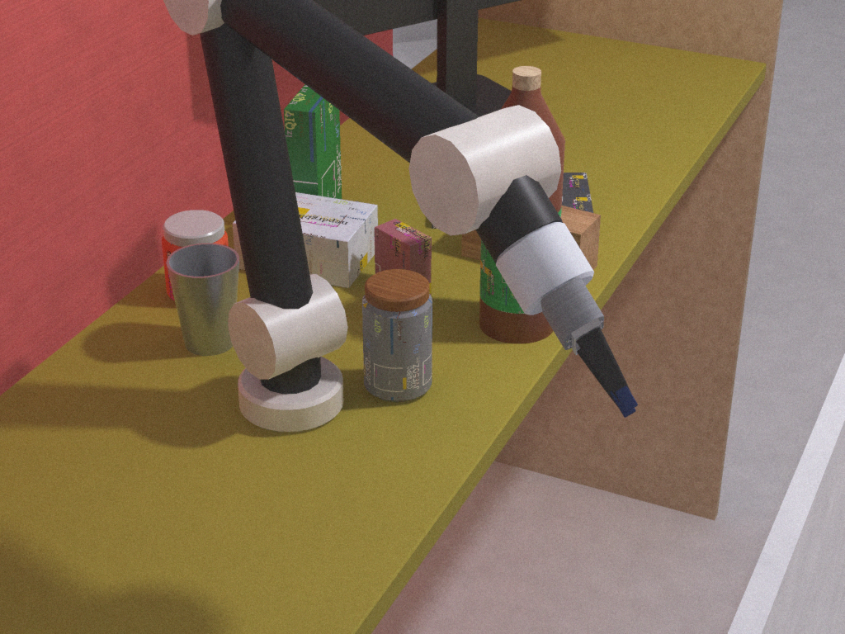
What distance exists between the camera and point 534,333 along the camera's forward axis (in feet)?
5.65

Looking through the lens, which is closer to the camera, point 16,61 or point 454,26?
point 16,61

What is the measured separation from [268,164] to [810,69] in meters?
3.81

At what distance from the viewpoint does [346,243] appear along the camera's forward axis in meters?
1.80

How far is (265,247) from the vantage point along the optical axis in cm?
150.4

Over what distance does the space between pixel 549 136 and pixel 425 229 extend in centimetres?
74.4

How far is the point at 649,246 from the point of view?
271.9cm

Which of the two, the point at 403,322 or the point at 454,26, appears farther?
the point at 454,26

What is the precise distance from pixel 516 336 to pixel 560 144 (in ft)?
0.76

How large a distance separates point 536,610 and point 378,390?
1.22 metres

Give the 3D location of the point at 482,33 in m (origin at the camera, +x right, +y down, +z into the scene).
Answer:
(0.102, -0.481, 2.583)

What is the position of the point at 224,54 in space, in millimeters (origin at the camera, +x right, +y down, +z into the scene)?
(-186, -248, 1434)

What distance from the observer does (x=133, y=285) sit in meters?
2.15

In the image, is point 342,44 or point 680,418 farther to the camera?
point 680,418

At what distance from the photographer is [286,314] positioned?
4.999 ft

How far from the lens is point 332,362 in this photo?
5.331ft

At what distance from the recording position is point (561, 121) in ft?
7.42
